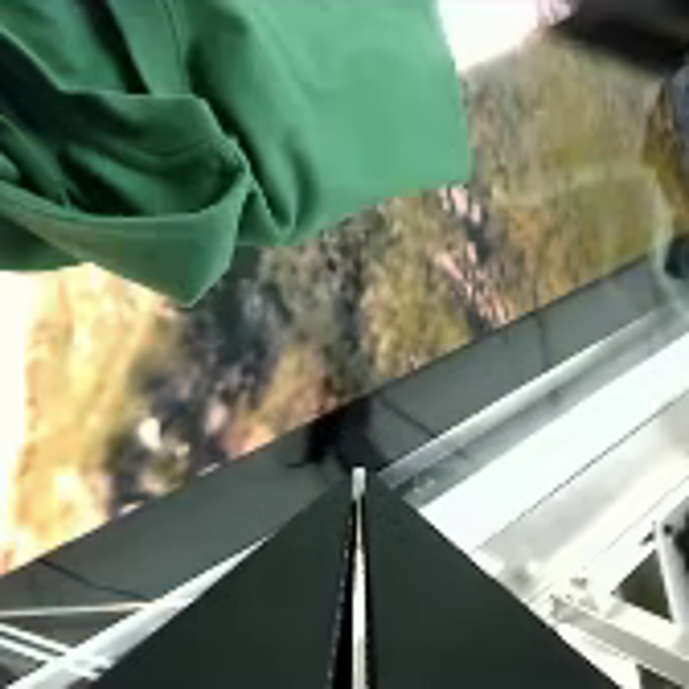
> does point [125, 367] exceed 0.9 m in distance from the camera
Nope.
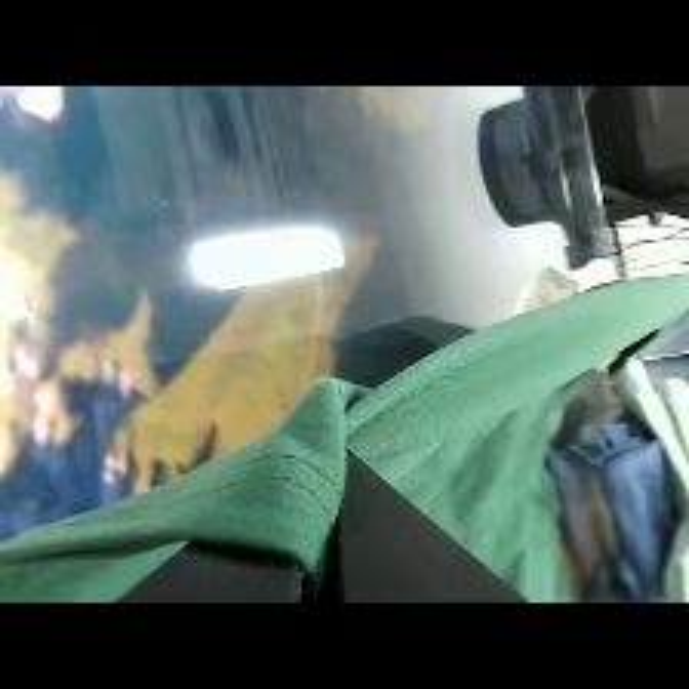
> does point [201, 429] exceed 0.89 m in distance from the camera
Nope.
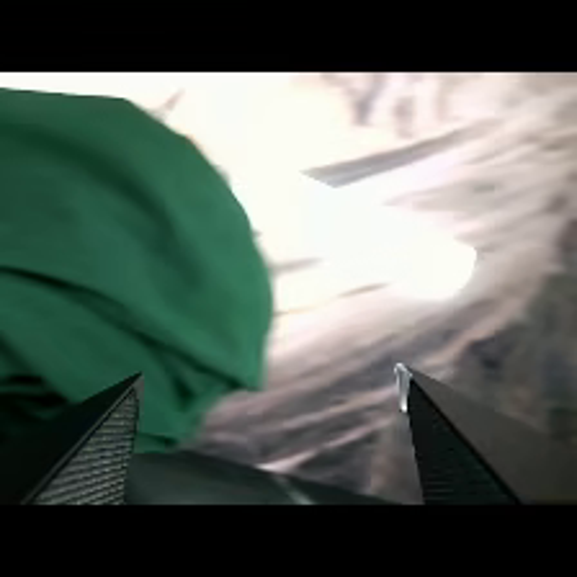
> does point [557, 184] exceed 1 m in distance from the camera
Nope.
